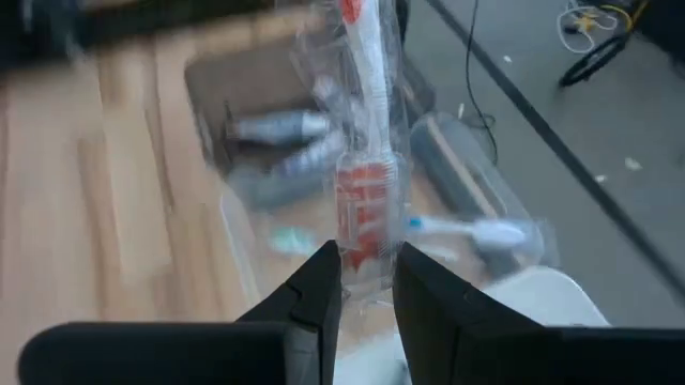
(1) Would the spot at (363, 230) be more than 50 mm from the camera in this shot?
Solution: Yep.
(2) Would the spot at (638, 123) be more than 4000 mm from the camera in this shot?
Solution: Nope.
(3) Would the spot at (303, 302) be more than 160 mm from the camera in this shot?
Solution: Nope.
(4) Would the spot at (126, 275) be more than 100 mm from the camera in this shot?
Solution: Yep.
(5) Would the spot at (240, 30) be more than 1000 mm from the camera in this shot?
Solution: Nope.
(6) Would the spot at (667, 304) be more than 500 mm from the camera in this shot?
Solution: Yep.
